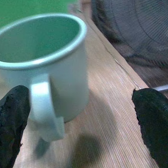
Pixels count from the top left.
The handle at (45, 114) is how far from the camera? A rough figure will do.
The camera is 92 millimetres from the handle at (45, 114).
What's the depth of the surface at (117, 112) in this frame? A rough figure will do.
About 159 millimetres from the camera.
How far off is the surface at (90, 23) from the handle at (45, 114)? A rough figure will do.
251 millimetres or so.
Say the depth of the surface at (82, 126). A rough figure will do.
That's 153 millimetres.
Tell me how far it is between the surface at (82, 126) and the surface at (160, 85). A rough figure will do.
445 millimetres or so.
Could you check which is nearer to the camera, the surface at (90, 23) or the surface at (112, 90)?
The surface at (112, 90), it seems.
